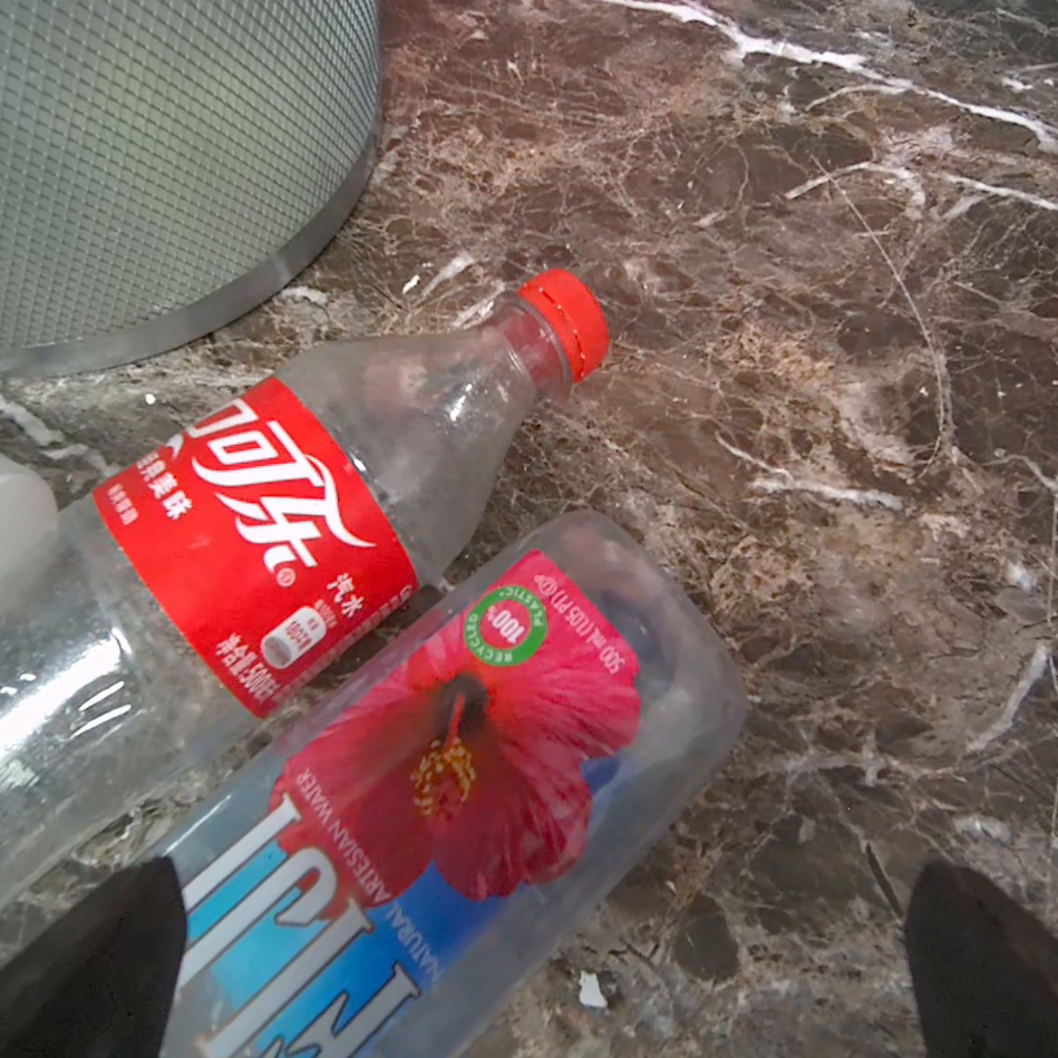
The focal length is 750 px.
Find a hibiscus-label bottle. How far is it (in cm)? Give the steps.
Location: (433, 826)
Endpoints: (289, 730), (529, 970)
Apparent size = √((529 − 289)² + (970 − 730)²) = 339 px
Physical size ≈ 5.9 cm
Distance = focal length × physical size ÷ apparent size = 750 × 5.9 ÷ 339 = 13.1 cm
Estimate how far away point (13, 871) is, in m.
0.143
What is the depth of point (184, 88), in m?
0.185
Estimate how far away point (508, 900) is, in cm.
12.9
